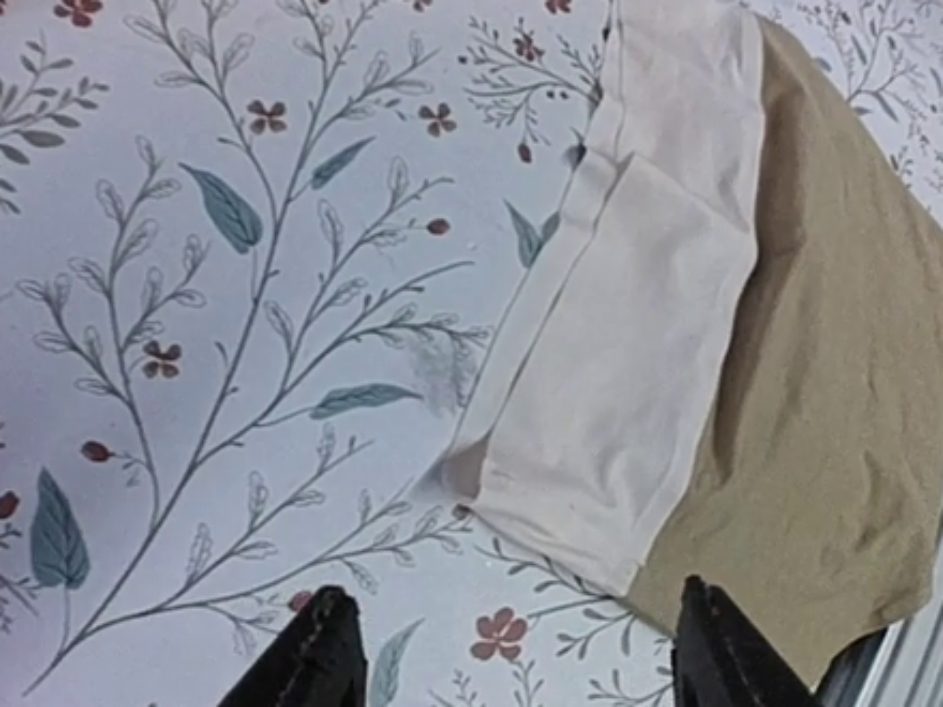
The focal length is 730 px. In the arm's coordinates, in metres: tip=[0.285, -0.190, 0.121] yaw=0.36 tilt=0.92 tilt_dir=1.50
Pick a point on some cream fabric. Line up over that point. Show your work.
Cream fabric: pixel (590, 410)
Spot straight below the gripper: (321, 561)
Gap right in the picture: about 0.092 m
Gap up in the picture: about 0.052 m
Picture right, in the arm's axes = (cos(yaw), sin(yaw)) = (cos(0.36), sin(0.36)) = (0.936, 0.352)
Picture up, in the arm's axes = (-sin(yaw), cos(yaw)) = (-0.352, 0.936)
Move = gap right * picture right + gap up * picture up = 0.092 * (0.936, 0.352) + 0.052 * (-0.352, 0.936) = (0.068, 0.081) m
Target = tip + move = (0.285, -0.190) + (0.068, 0.081) = (0.353, -0.109) m
Distance to move = sqrt(0.068^2 + 0.081^2) = 0.106 m
Lined up already (within 0.02 m)? 0.106 >= 0.02, so no
